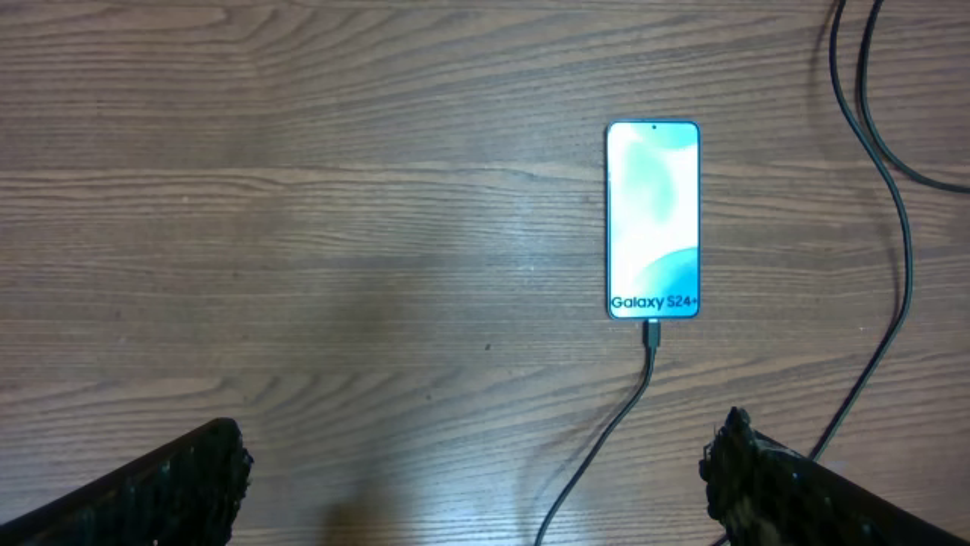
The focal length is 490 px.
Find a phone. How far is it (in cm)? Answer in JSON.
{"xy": [652, 144], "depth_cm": 39.1}
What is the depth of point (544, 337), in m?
0.398
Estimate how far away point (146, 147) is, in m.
0.373
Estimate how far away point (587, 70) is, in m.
0.394
